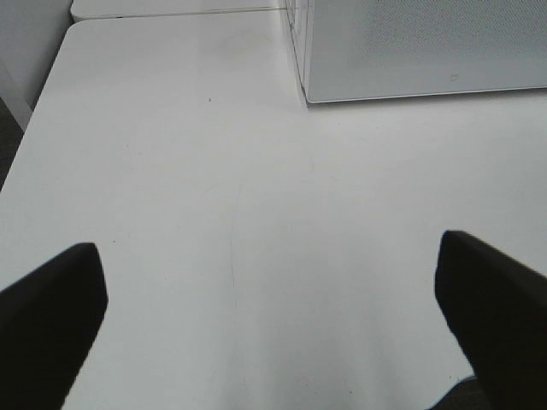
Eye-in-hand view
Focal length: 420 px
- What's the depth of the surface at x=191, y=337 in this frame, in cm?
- The camera is separated from the surface at x=191, y=337 by 36.0 cm.
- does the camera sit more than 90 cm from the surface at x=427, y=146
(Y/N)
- N
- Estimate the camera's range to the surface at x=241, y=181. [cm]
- From the viewpoint of this photo, the surface at x=241, y=181 is 46.7 cm away.
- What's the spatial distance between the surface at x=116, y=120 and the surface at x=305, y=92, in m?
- The vector from the surface at x=116, y=120 to the surface at x=305, y=92 has a length of 0.240 m.
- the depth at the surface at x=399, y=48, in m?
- The camera is separated from the surface at x=399, y=48 by 0.477 m.
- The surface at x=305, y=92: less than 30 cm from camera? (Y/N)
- N
